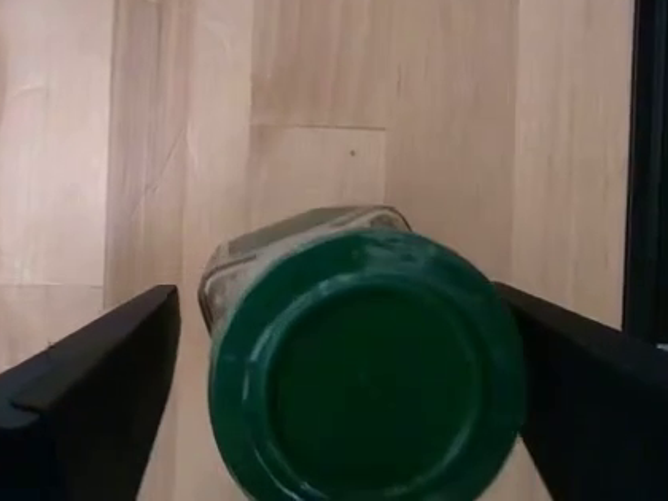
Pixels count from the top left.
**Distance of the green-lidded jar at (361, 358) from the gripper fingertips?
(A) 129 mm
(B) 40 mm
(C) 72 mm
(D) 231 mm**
B

